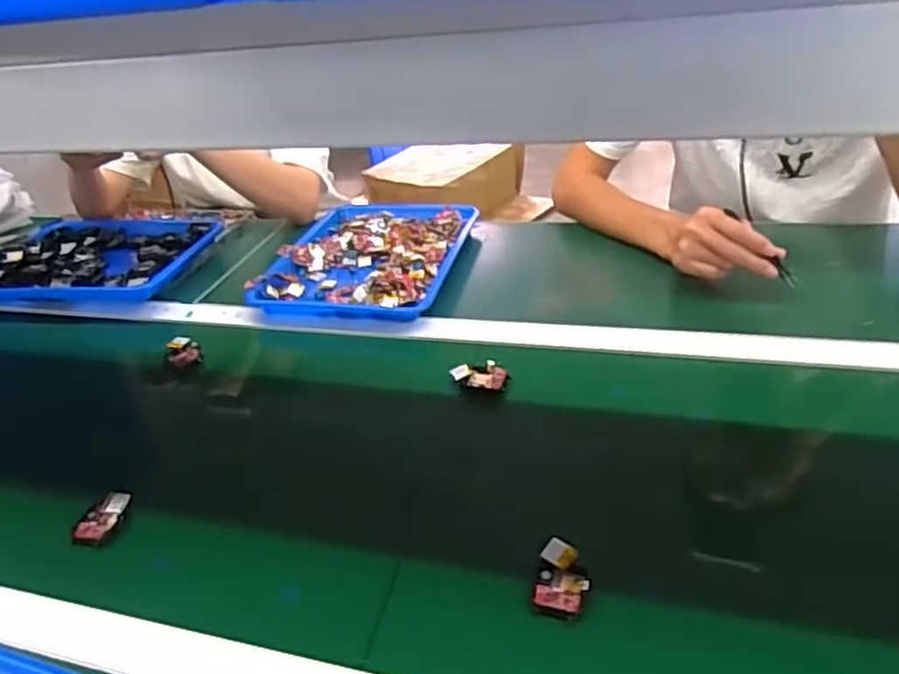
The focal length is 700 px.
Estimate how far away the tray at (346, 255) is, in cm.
100.0
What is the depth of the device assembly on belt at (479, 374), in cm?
72.7
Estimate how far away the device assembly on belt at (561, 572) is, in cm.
50.8
